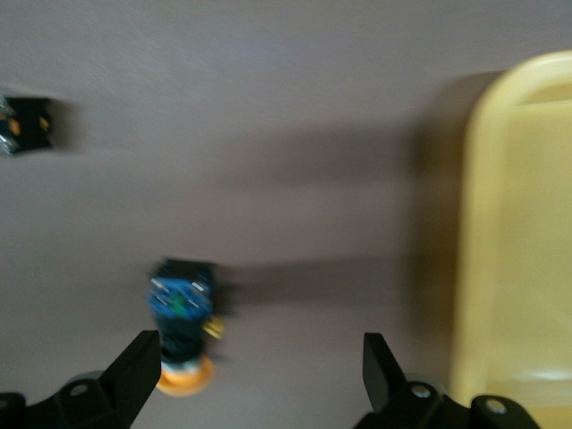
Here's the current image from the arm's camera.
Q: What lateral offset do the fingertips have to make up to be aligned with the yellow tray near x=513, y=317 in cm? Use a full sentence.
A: To line the gripper up with the yellow tray near x=513, y=317, it needs to move 16.1 centimeters right.
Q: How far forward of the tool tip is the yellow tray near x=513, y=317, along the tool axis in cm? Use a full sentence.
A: In the pointing direction, the distance still to close between the jaws and the yellow tray near x=513, y=317 is 6.1 centimeters.
